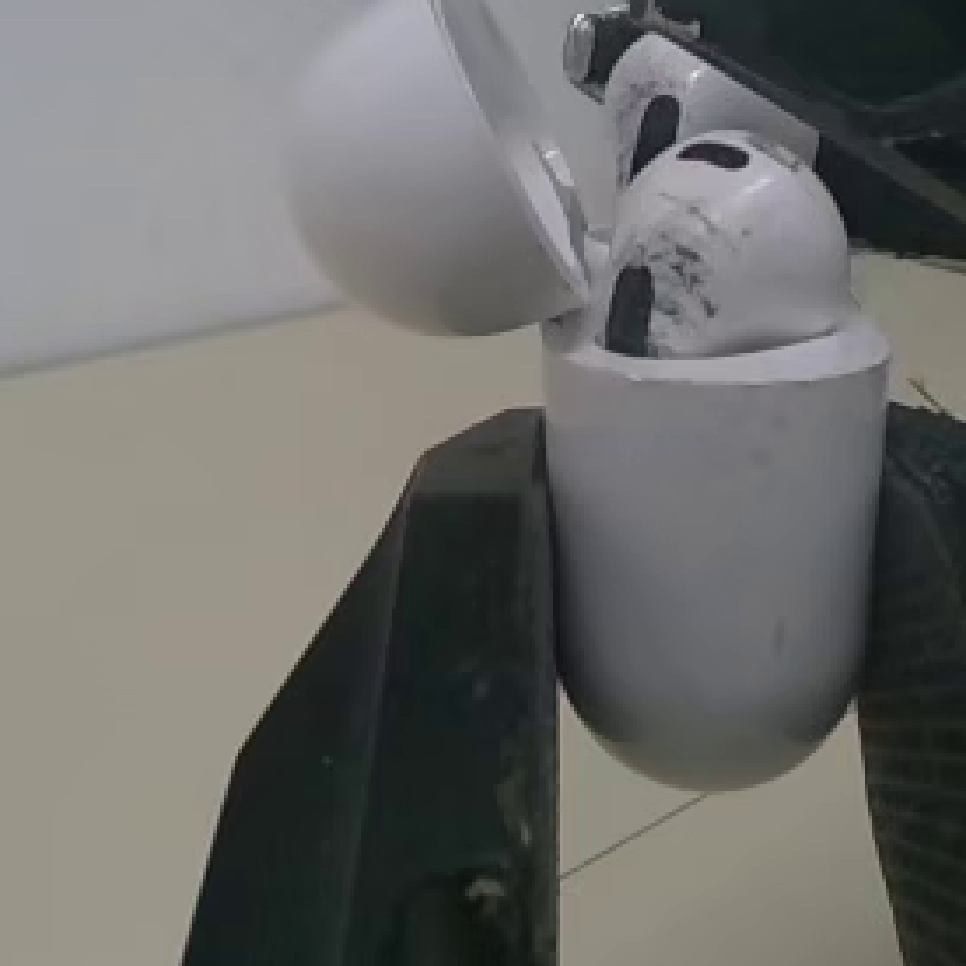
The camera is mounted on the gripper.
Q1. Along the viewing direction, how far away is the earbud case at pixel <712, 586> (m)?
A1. ~0.077 m

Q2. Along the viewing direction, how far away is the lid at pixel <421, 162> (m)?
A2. ~0.076 m

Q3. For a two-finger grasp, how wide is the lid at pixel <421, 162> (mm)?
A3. ~16 mm

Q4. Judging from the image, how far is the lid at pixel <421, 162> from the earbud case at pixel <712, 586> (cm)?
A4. ~2.9 cm

